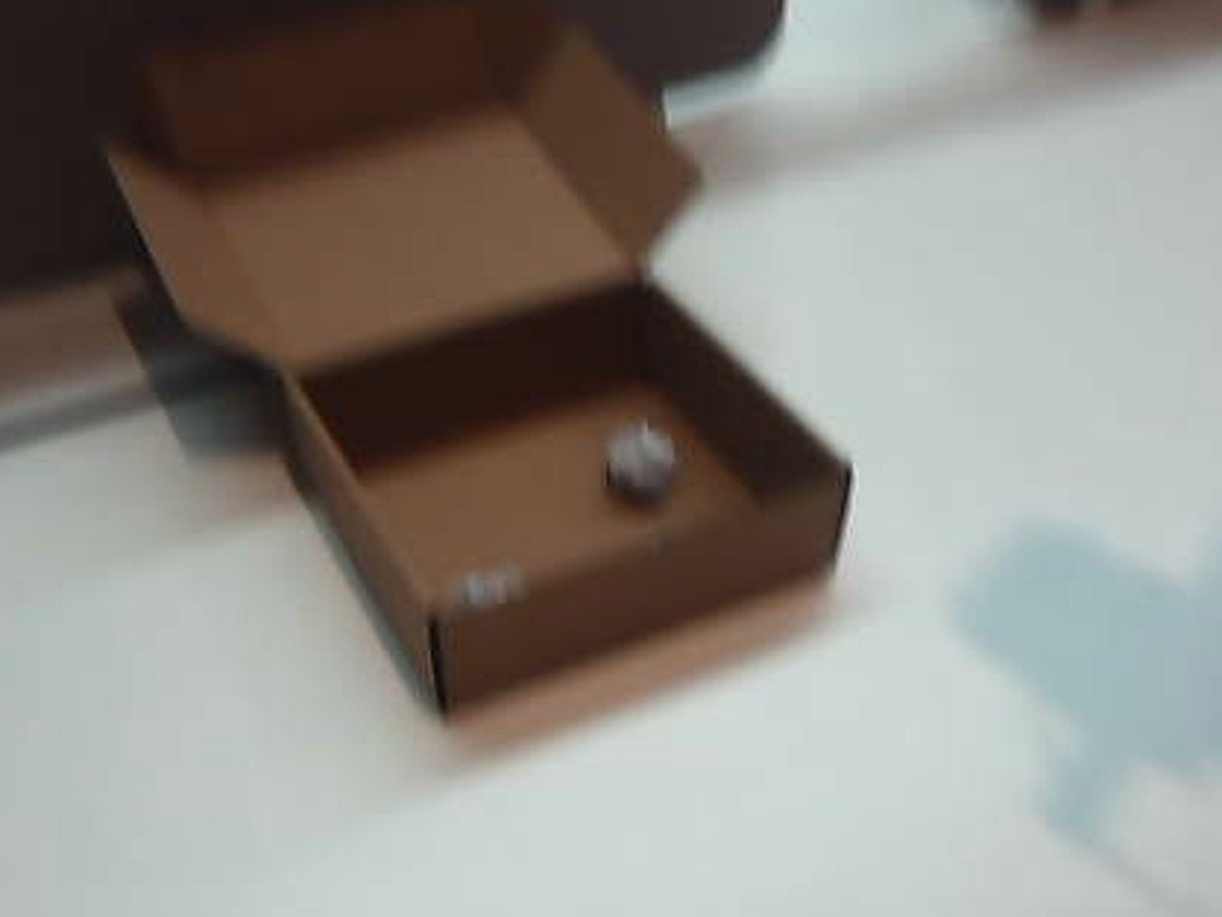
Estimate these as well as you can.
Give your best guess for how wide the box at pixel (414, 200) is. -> I'd put it at 233 millimetres.
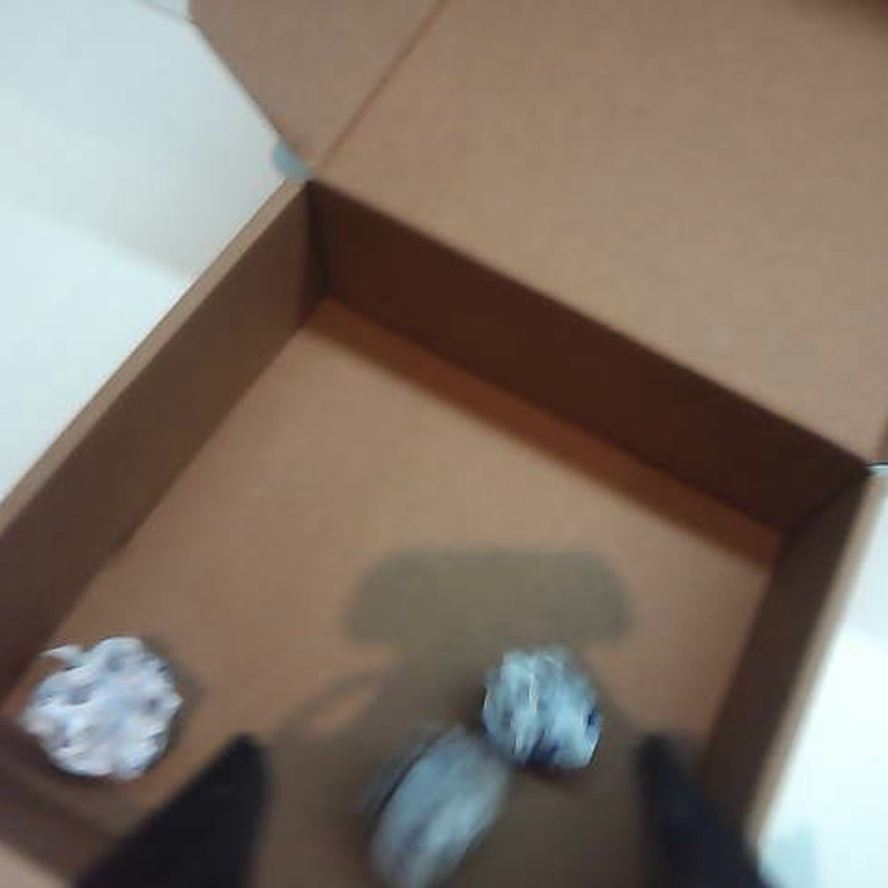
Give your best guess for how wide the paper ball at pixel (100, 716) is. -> I'd put it at 35 millimetres.
